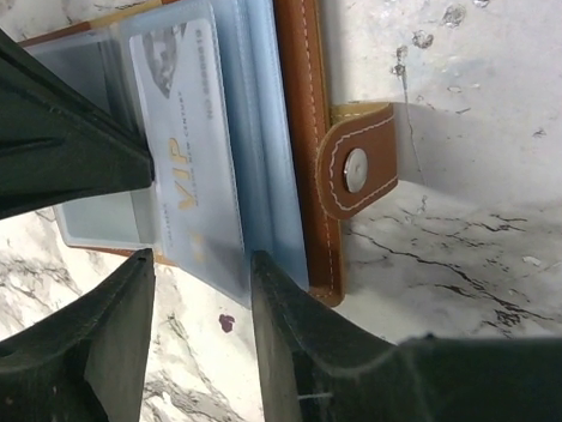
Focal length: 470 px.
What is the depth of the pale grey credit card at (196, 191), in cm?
16.0
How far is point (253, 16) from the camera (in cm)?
13.2
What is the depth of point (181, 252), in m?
0.180
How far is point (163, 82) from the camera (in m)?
0.159
